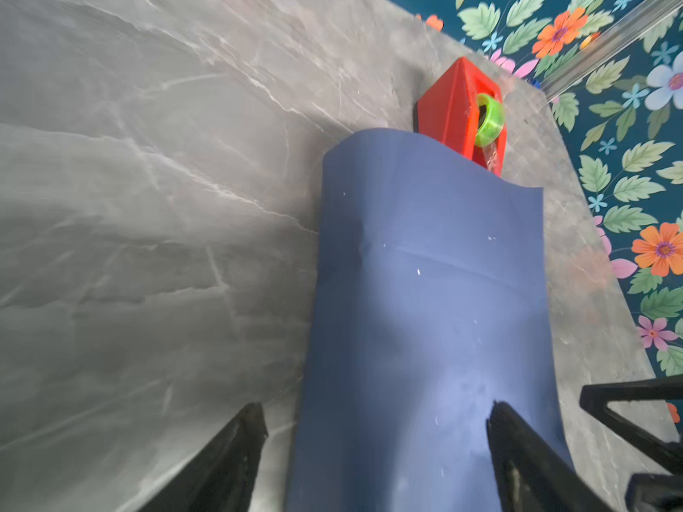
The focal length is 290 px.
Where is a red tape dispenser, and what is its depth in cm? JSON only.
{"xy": [459, 112], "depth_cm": 25.5}
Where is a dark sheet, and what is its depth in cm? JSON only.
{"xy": [429, 341], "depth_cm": 12.8}
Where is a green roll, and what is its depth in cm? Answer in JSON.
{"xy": [491, 120], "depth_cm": 24.9}
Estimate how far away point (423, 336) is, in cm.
12.7
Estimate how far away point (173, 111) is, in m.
0.17
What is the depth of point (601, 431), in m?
0.34
